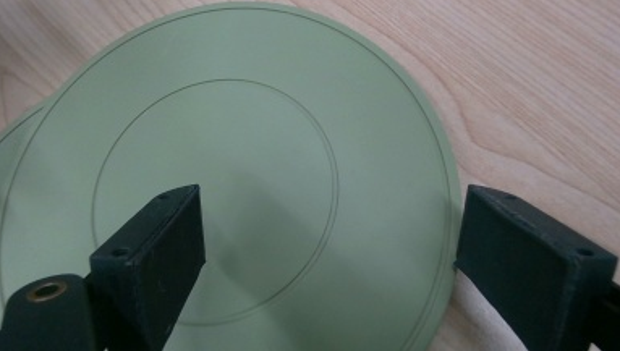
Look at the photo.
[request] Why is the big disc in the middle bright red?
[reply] It's actually a pale green.
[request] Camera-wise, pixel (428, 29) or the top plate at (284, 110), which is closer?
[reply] The top plate at (284, 110)
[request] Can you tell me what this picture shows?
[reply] Two dark gripper fingers reach over a flat, round green disc, with another one peeking out at the left, on a light wood-grain surface.
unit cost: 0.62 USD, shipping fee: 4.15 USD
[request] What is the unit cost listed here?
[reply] The unit cost is 0.62 USD.
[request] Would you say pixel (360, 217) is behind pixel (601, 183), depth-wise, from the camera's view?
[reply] No
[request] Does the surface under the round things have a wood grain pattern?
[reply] Yes, it has a light wood grain pattern.
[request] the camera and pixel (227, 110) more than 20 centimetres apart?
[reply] No
